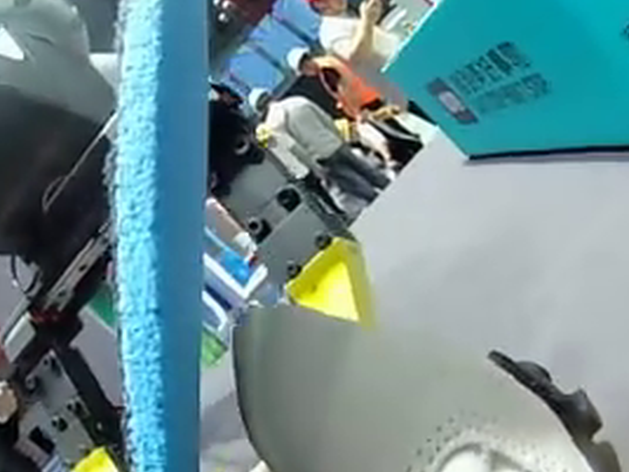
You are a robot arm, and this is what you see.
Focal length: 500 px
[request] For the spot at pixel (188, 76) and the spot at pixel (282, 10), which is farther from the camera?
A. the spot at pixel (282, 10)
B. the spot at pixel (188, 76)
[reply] A
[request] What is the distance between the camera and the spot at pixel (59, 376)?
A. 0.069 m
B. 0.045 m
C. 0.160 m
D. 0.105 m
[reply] C
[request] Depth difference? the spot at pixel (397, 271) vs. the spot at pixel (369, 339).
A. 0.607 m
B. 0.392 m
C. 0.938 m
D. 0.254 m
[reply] B
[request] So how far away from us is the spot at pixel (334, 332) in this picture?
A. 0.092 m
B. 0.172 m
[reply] A
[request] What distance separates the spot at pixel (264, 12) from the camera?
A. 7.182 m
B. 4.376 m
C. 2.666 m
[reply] A
